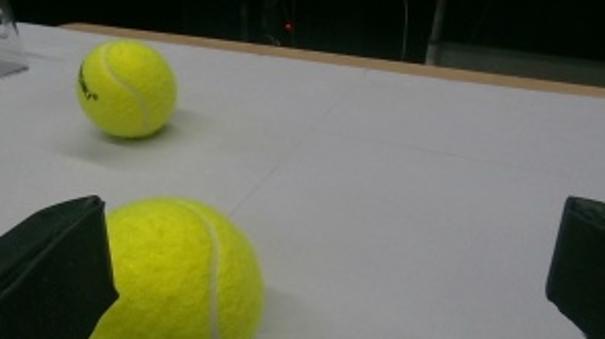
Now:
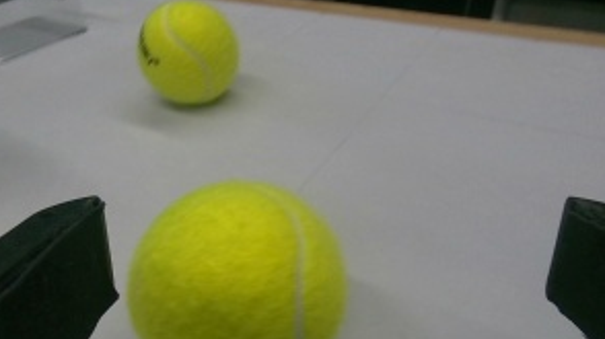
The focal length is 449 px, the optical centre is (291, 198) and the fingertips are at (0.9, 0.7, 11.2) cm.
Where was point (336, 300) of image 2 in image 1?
[250, 300]
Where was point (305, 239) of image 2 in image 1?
[220, 244]
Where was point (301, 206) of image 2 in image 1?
[219, 217]
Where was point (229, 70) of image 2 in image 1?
[167, 106]
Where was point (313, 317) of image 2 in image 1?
[228, 314]
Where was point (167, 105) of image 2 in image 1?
[106, 139]
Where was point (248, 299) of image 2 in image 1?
[164, 297]
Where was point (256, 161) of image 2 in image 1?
[190, 188]
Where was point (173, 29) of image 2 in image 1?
[112, 67]
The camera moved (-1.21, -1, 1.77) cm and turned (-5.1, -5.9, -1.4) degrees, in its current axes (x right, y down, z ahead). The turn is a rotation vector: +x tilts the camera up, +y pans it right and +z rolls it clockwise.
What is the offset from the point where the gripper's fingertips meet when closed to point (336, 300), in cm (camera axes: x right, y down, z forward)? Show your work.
Same point in image 1: (250, 300)
Lens distortion: small
Without the rotation = (250, 300) rotated by (5.1, 5.9, 1.4) degrees = (295, 258)
Disparity in y = 258 − 300 = -42 px
Pixels from centre = 258 − 198 = 60 px
Depth = (focal length × move down − pixels from centre × move ahead) / disparity = (449 × (-1) − 60 × 1.77) / (-42) = (-449 − 106.2) / (-42) = -555.2 / (-42) = 13.2 cm
Right of the camera = (x − centre x) × depth / focal length = (336 − 291) × 13.2 / 449 = 1.3 cm
Down from the camera = (y − centre y) × depth / focal length = (300 − 198) × 13.2 / 449 = 3.0 cm
Offset = (right, down, depth) − fingertips = (1.3, 3.0, 13.2) − (0.9, 0.7, 11.2) = (0.4, 2.3, 2.0) cm
Would the fingertips close on that exact spot? no
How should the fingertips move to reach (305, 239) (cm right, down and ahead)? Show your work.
Same point in image 1: (220, 244)
Lens distortion: small
Without the rotation = (220, 244) rotated by (5.1, 5.9, 1.4) degrees = (266, 202)
Disparity in x = 266 − 305 = -39 px
Pixels from centre = 266 − 291 = -25 px
Depth = (focal length × move right − pixels from centre × move ahead) / disparity = (449 × (-1.21) − (-25) × 1.77) / (-39) = (-543.29 − (-44.25)) / (-39) = -499.04 / (-39) = 12.8 cm
Right of the camera = (x − centre x) × depth / focal length = (305 − 291) × 12.8 / 449 = 0.4 cm
Down from the camera = (y − centre y) × depth / focal length = (239 − 198) × 12.8 / 449 = 1.2 cm
Offset = (right, down, depth) − fingertips = (0.4, 1.2, 12.8) − (0.9, 0.7, 11.2) = (-0.5, 0.5, 1.6) cm
Would the fingertips close on that exact spot? maybe
